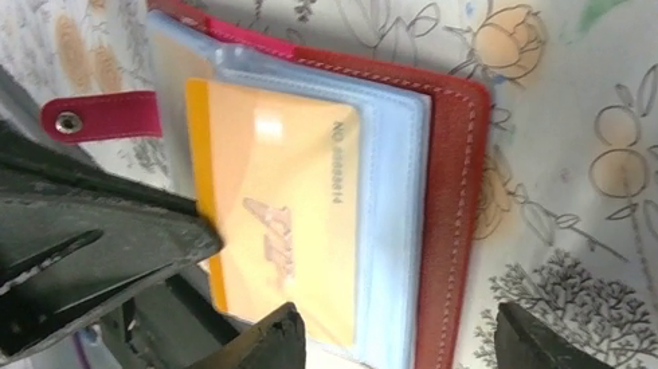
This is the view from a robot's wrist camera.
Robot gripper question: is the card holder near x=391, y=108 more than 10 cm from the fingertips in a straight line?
no
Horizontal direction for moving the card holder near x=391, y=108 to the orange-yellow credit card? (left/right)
left
